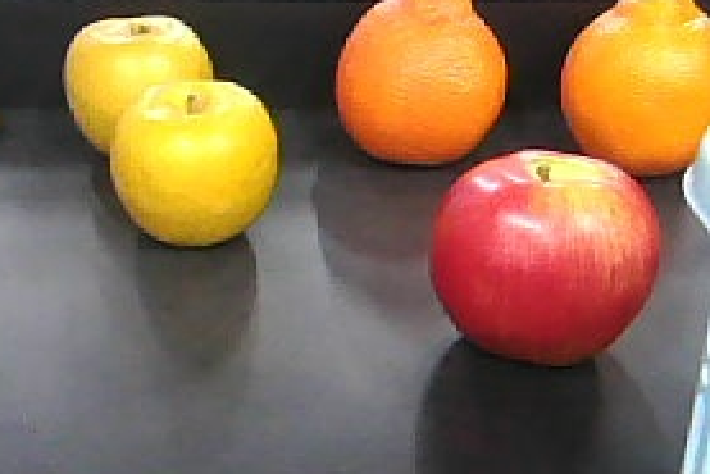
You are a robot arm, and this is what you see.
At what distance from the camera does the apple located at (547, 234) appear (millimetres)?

About 508 millimeters

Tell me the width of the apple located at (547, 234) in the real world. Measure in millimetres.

About 94 millimeters

